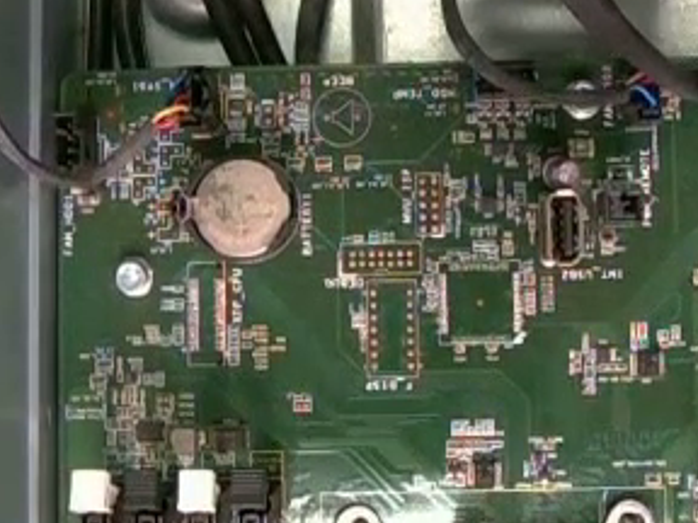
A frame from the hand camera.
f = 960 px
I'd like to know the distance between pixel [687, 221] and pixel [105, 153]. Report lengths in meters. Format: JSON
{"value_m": 0.123}
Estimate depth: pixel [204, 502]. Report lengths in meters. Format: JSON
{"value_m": 0.190}
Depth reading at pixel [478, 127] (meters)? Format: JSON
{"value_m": 0.199}
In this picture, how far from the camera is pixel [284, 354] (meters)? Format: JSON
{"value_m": 0.204}
